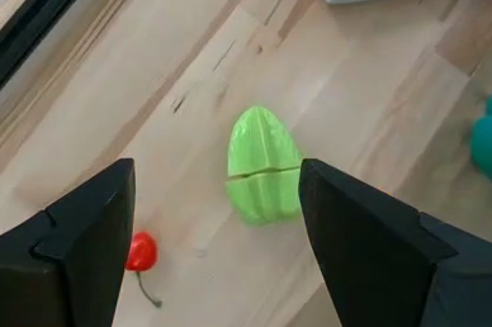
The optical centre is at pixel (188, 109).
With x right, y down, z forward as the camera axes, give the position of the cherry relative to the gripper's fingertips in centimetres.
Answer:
(-4.2, 7.7, 17.0)
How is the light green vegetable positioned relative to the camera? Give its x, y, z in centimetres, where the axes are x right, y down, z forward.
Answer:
(4.8, 3.7, 26.1)
